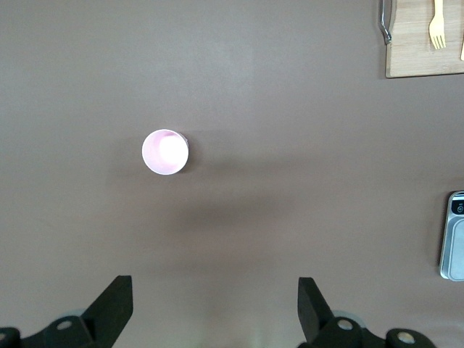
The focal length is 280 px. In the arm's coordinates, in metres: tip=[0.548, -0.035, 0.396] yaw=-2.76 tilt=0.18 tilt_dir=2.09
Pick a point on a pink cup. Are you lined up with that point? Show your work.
Pink cup: pixel (164, 148)
Spot straight below the gripper: (223, 154)
Error right in the picture ≈ -0.110 m
Error up in the picture ≈ 0.018 m
Picture right, in the arm's axes = (cos(yaw), sin(yaw)) = (cos(-2.76), sin(-2.76)) = (-0.928, -0.372)
Picture up, in the arm's axes = (-sin(yaw), cos(yaw)) = (0.372, -0.928)
Move = error right × picture right + error up × picture up = -0.110 × (-0.928, -0.372) + 0.018 × (0.372, -0.928) = (0.109, 0.024) m
Target = tip + move = (0.548, -0.035) + (0.109, 0.024) = (0.657, -0.011) m
Distance to move = √(0.109² + 0.024²) = 0.112 m
Lined up (within 0.02 m)? 0.112 ≥ 0.02, so no
